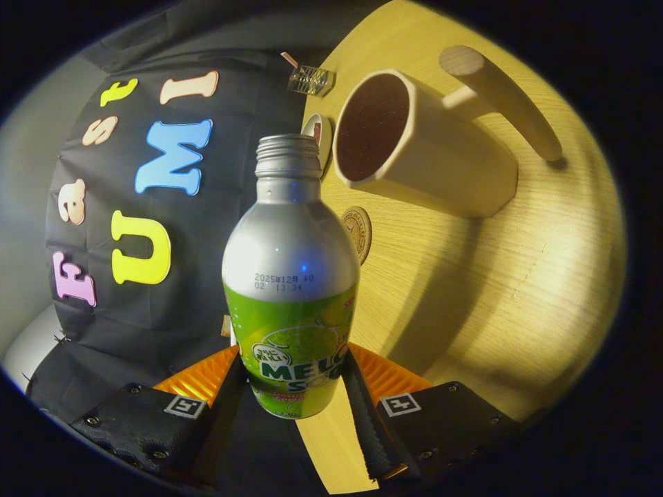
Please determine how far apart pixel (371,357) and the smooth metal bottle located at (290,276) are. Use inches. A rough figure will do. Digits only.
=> 3
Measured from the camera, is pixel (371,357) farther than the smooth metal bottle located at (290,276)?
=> yes
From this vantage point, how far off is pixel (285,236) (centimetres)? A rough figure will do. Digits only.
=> 8
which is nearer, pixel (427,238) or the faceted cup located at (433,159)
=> faceted cup located at (433,159)
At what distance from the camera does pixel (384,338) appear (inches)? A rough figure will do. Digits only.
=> 10
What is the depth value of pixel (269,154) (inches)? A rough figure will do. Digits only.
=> 3
